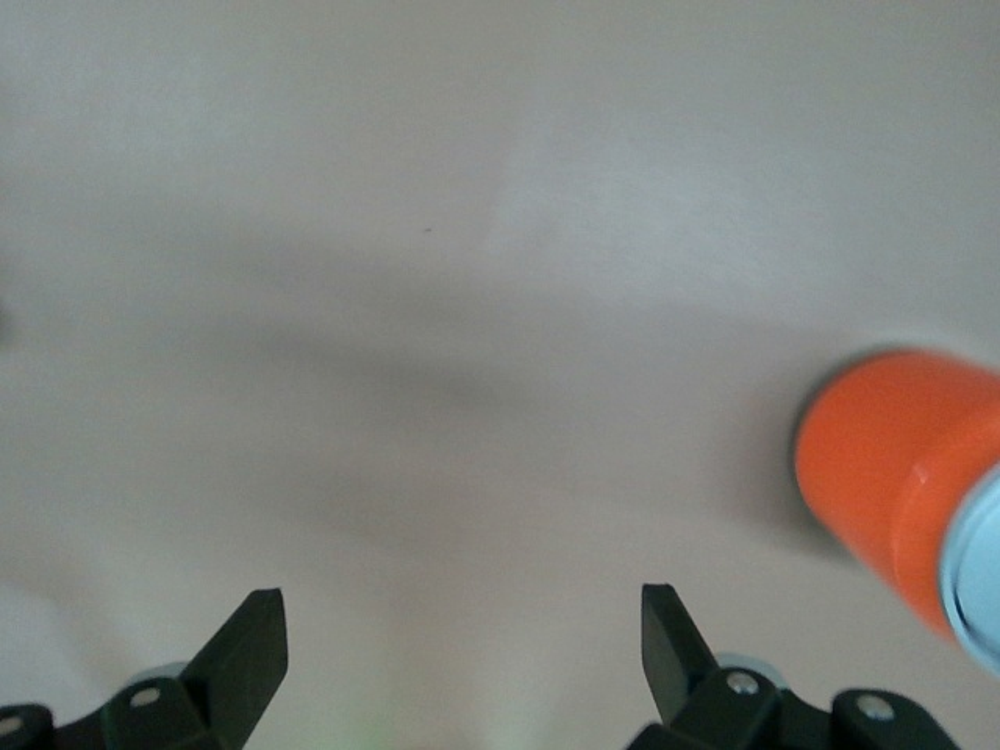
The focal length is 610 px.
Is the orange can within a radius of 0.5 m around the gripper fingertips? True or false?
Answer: True.
